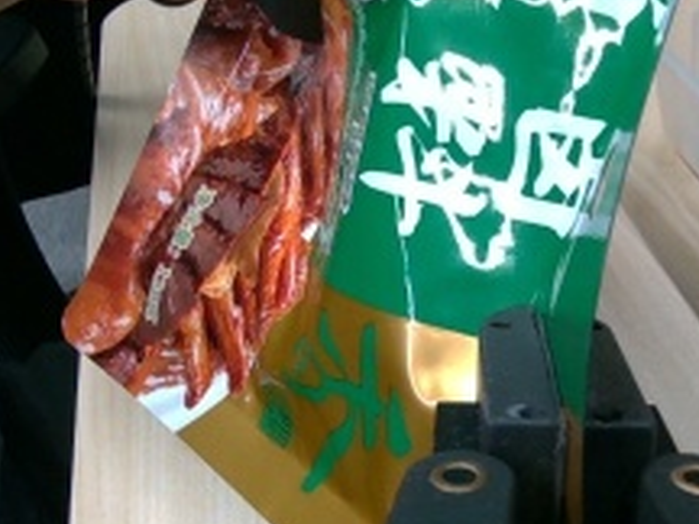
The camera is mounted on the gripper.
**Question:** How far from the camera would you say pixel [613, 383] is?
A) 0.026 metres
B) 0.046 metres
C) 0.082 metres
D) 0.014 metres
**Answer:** C

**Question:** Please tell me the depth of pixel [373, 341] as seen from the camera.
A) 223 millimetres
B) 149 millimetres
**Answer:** B

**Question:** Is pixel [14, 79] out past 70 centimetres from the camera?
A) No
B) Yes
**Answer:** A

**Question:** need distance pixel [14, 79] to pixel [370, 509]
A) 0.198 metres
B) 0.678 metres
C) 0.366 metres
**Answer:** C

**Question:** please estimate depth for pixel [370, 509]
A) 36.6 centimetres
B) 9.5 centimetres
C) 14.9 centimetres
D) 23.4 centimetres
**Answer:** C

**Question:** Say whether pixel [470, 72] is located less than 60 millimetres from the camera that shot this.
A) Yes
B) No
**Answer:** B

